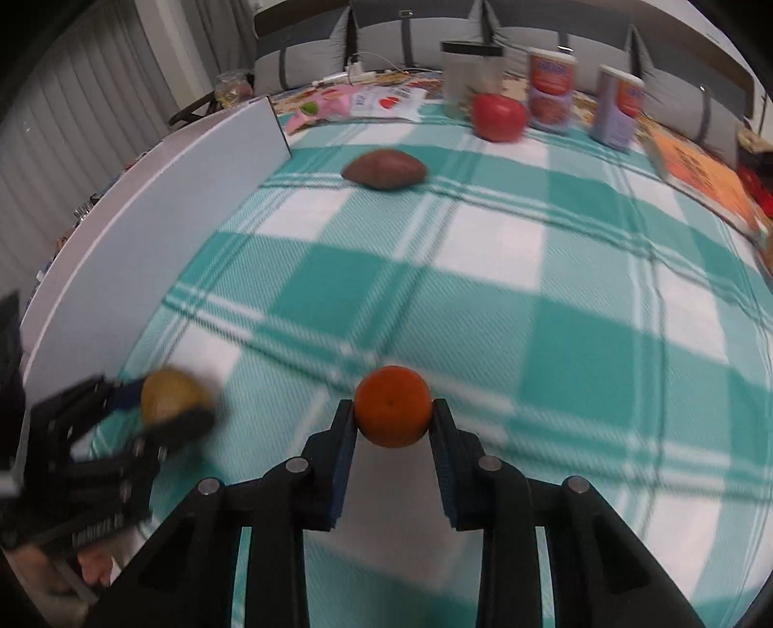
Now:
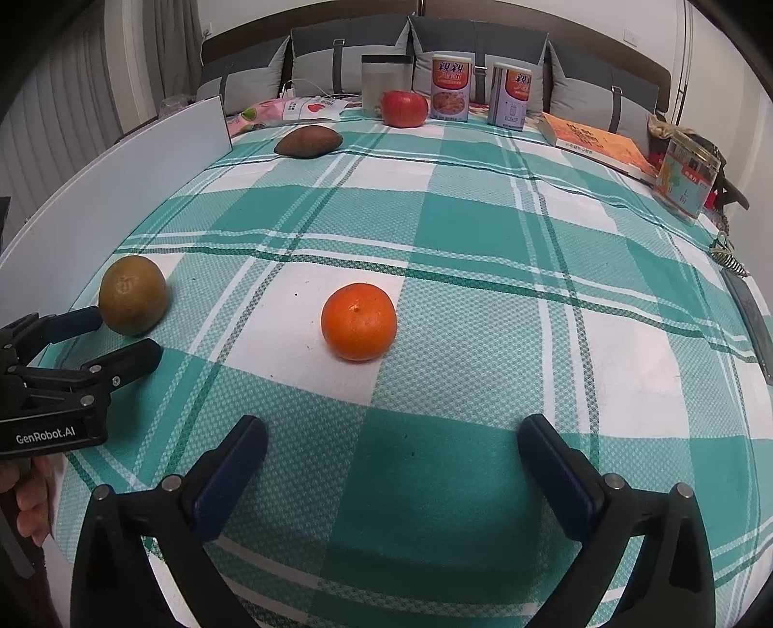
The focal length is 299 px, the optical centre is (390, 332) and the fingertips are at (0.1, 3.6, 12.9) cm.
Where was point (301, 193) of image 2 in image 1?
[379, 272]
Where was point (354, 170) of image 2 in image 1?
[446, 231]
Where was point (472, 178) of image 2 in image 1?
[588, 260]
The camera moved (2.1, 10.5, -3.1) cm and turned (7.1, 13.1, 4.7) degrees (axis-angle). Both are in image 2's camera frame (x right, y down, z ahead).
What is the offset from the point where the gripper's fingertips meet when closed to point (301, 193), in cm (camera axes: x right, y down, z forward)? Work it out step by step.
In image 1: (379, 272)
Lens distortion: too large to triangulate
Depth by eye: about 22.7 cm
Right of the camera: about -7.7 cm
Down from the camera: about -11.8 cm
From the fingertips = (right, down, depth) - fingertips = (-7.7, -11.8, 22.7) - (0.1, 3.6, 12.9) = (-7.8, -15.4, 9.8) cm
Would the fingertips close on that exact spot? no
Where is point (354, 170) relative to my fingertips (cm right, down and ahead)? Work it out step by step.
In image 1: (446, 231)
Lens distortion: too large to triangulate
Depth by eye: about 25.3 cm
Right of the camera: about -3.4 cm
Down from the camera: about -15.4 cm
From the fingertips = (right, down, depth) - fingertips = (-3.4, -15.4, 25.3) - (0.1, 3.6, 12.9) = (-3.5, -19.0, 12.4) cm
Would the fingertips close on that exact spot? no
